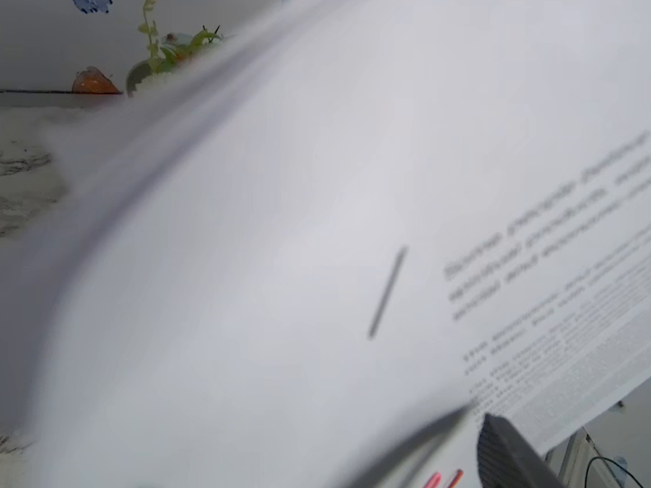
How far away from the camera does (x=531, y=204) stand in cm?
6.8

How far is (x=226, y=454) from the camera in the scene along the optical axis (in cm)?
8.5

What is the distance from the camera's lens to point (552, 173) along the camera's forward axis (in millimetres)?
65

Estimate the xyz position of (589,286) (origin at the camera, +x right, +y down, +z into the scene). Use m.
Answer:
(0.069, 0.010, 0.100)

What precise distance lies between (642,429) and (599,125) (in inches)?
33.34

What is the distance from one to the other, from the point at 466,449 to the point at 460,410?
0.035 meters

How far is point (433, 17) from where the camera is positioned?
44mm

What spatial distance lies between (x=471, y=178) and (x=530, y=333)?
63 millimetres

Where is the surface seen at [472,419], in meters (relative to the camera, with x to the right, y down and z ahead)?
(0.045, 0.049, 0.120)

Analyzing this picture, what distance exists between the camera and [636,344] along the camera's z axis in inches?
5.65

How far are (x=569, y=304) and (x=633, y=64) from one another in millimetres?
63

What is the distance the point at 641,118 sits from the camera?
6.6 centimetres

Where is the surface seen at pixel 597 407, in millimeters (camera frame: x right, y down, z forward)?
(118, 66, 168)

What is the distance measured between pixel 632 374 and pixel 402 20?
0.607 feet

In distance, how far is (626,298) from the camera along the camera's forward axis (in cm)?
11.7

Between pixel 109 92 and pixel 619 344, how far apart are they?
0.628 m

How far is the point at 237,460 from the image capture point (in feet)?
0.288

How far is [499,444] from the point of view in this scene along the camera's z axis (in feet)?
0.248
